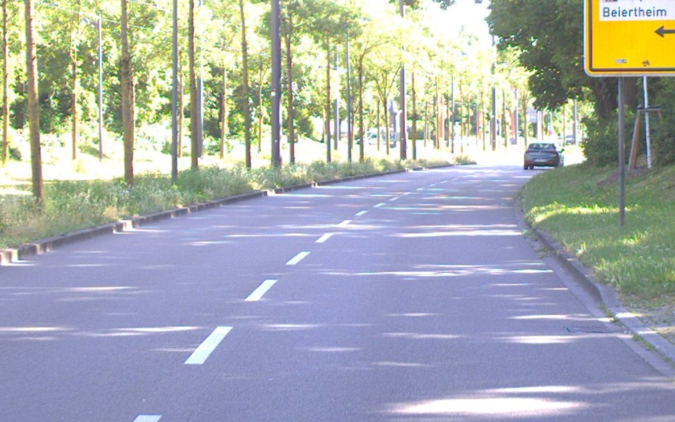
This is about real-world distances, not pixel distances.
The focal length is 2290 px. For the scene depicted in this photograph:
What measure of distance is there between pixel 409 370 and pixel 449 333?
3.02 meters

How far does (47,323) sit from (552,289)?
660 cm

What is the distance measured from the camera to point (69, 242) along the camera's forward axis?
30.3 m

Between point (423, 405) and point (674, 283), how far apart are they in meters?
9.17

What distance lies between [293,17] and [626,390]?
200ft

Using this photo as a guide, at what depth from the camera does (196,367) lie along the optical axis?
15262 millimetres

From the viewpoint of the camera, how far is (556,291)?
75.6 feet

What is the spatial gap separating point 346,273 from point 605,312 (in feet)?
18.1

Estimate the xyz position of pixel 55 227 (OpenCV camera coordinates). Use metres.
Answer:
(-3.89, 0.22, 31.68)

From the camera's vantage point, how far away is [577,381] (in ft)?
49.5

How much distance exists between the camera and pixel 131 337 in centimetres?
1740

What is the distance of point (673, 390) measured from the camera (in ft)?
46.5

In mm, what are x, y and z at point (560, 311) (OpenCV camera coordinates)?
(1991, 900, 20486)

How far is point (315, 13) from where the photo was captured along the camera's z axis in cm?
7662

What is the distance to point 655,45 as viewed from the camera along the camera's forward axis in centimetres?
3126

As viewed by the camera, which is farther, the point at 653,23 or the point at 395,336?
the point at 653,23

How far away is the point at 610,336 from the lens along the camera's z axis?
719 inches

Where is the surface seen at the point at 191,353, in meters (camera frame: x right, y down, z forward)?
(-1.03, 1.00, 16.20)

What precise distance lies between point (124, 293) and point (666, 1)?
39.1 ft
